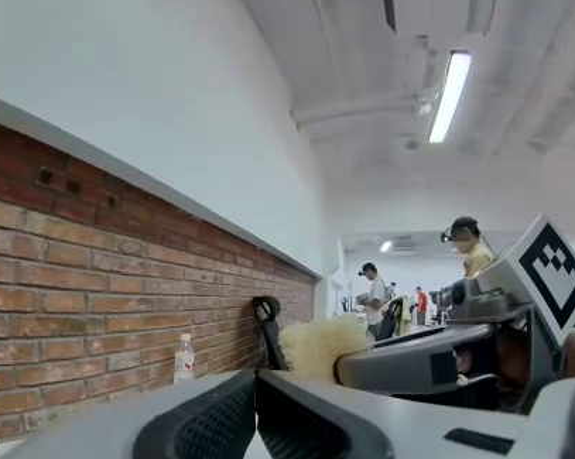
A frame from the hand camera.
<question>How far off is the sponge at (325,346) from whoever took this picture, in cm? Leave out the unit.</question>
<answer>13.4</answer>
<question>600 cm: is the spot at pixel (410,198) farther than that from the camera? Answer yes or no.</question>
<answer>no</answer>
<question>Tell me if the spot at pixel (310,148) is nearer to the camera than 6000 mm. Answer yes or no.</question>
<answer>yes</answer>
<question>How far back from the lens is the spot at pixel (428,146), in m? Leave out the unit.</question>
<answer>2.878</answer>
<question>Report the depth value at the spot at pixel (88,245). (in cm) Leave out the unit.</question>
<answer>40.9</answer>
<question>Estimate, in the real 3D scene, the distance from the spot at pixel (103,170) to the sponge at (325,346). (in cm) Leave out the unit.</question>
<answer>68.2</answer>
